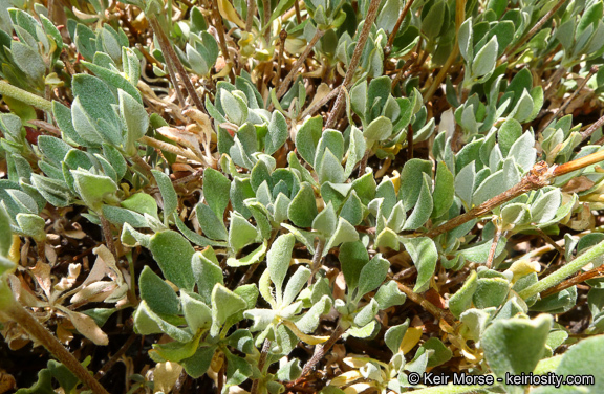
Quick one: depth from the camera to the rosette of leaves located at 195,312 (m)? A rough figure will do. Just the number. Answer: 0.14
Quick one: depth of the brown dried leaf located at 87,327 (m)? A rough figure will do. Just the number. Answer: 0.17
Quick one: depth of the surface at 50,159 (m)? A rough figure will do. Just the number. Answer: 0.17
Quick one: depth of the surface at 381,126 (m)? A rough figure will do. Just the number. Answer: 0.17
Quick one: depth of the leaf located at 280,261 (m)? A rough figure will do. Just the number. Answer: 0.15
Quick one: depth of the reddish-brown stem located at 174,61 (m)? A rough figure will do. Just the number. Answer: 0.19
